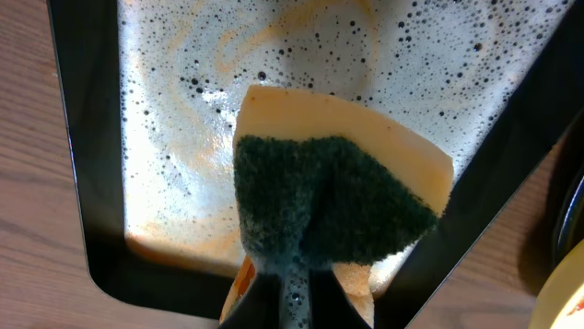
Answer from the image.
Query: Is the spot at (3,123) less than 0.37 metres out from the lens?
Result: Yes.
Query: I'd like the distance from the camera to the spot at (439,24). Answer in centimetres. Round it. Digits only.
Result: 13
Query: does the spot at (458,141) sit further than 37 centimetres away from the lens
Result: No.
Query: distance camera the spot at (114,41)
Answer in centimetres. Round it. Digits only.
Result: 13
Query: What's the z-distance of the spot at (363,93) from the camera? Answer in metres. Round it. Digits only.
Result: 0.14
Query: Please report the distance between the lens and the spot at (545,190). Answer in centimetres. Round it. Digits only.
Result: 18
